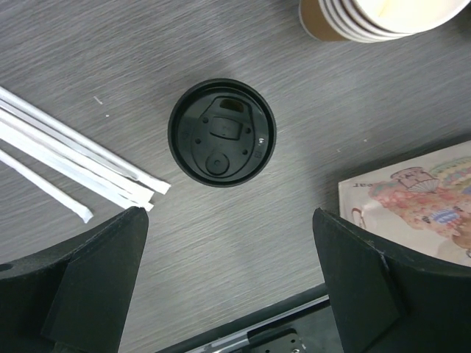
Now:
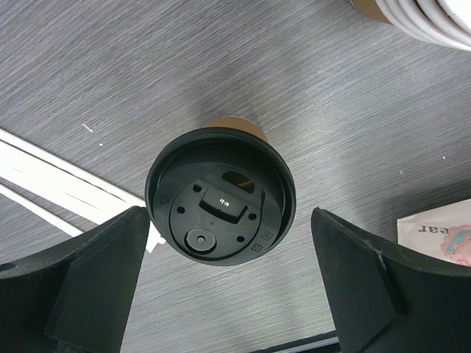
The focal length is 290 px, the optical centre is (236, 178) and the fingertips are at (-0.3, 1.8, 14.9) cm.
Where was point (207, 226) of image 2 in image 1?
[219, 148]
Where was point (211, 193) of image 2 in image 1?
[216, 121]
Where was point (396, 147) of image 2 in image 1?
[334, 131]
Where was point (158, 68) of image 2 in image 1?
[166, 57]
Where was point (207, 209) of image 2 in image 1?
[216, 135]
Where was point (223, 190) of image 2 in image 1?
[223, 117]
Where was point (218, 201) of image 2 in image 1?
[222, 126]
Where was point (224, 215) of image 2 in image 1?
[228, 137]
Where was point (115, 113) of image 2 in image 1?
[125, 90]
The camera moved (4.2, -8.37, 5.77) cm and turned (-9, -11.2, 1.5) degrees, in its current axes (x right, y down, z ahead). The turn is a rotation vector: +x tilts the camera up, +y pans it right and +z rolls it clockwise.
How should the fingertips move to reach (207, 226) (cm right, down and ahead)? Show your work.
In image 1: (219, 148)
Lens distortion: small
Corrected for the turn = (219, 148) rotated by (9, 11.2, -1.5) degrees = (275, 100)
Parallax in y = 100 - 226 = -126 px
Pixels from centre = 100 - 178 = -78 px
Depth = (focal length * move down - pixels from centre * move ahead) / parallax = (290 * (-8.37) - (-78) * 5.77) / (-126) = (-2427.3 - (-450.06)) / (-126) = -1977.24 / (-126) = 15.7 cm
Right of the camera = (x - centre x) * depth / focal length = (207 - 236) * 15.7 / 290 = -1.6 cm
Down from the camera = (y - centre y) * depth / focal length = (226 - 178) * 15.7 / 290 = 2.6 cm
Offset = (right, down, depth) - fingertips = (-1.6, 2.6, 15.7) - (-0.3, 1.8, 14.9) = (-1.3, 0.8, 0.8) cm
Would the fingertips close on that exact spot? maybe
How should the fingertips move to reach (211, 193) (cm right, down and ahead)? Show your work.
In image 1: (216, 121)
Lens distortion: small
Corrected for the turn = (216, 121) rotated by (9, 11.2, -1.5) degrees = (271, 71)
Parallax in y = 71 - 193 = -122 px
Pixels from centre = 71 - 178 = -107 px
Depth = (focal length * move down - pixels from centre * move ahead) / parallax = (290 * (-8.37) - (-107) * 5.77) / (-122) = (-2427.3 - (-617.39)) / (-122) = -1809.91 / (-122) = 14.8 cm
Right of the camera = (x - centre x) * depth / focal length = (211 - 236) * 14.8 / 290 = -1.3 cm
Down from the camera = (y - centre y) * depth / focal length = (193 - 178) * 14.8 / 290 = 0.8 cm
Offset = (right, down, depth) - fingertips = (-1.3, 0.8, 14.8) - (-0.3, 1.8, 14.9) = (-1.0, -1.0, -0.1) cm
Would the fingertips close on that exact spot? maybe
